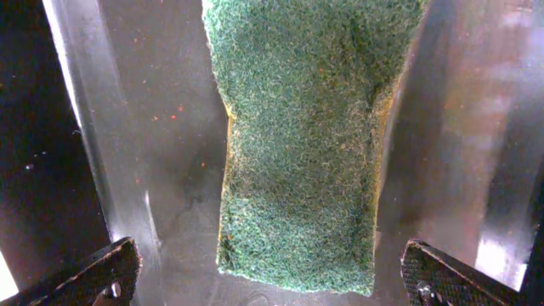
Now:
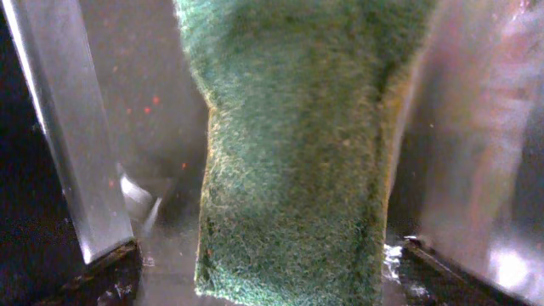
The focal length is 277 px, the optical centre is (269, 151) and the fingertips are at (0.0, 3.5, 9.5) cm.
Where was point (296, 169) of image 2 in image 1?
[302, 168]
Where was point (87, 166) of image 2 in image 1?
[115, 165]
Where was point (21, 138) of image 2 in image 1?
[64, 140]
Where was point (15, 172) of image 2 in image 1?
[58, 173]
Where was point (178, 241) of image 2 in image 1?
[190, 236]
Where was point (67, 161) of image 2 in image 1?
[99, 160]
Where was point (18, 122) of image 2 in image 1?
[61, 126]
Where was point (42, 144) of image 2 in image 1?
[80, 145]
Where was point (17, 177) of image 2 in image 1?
[60, 174]
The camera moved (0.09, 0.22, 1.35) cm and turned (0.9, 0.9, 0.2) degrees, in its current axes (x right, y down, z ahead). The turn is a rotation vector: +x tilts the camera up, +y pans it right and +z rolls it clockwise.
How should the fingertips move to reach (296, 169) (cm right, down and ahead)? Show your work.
Match in image 1: (302, 168)
Lens distortion: small
With the camera's turn undone = (302, 168) rotated by (-0.9, -0.9, -0.2) degrees = (298, 172)
Parallax in y = 172 - 169 = 3 px, too small to triangulate
Depth ≈ 6.6 cm
Right of the camera = (x - centre x) * depth / focal length = (296 - 269) * 6.6 / 277 = 0.6 cm
Down from the camera = (y - centre y) * depth / focal length = (169 - 151) * 6.6 / 277 = 0.4 cm
Offset = (right, down, depth) - fingertips = (0.6, 0.4, 6.6) - (0.0, 3.5, 9.5) = (0.6, -3.1, -2.9) cm
Would closing now pinch that exact spot? no
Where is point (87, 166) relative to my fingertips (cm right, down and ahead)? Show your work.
Match in image 1: (115, 165)
Lens distortion: small
With the camera's turn undone = (115, 165) rotated by (-0.9, -0.9, -0.2) degrees = (109, 170)
Parallax in x = 109 - 87 = 22 px
Pixels from centre = 109 - 269 = -160 px
Depth = (focal length * move right - pixels from centre * move ahead) / parallax = (277 * 0.09 - (-160) * 1.35) / 22 = (24.93 - (-216)) / 22 = 240.93 / 22 = 11.0 cm
Right of the camera = (x - centre x) * depth / focal length = (87 - 269) * 11.0 / 277 = -7.2 cm
Down from the camera = (y - centre y) * depth / focal length = (166 - 151) * 11.0 / 277 = 0.6 cm
Offset = (right, down, depth) - fingertips = (-7.2, 0.6, 11.0) - (0.0, 3.5, 9.5) = (-7.2, -2.9, 1.5) cm
Would closing now pinch that exact spot? no
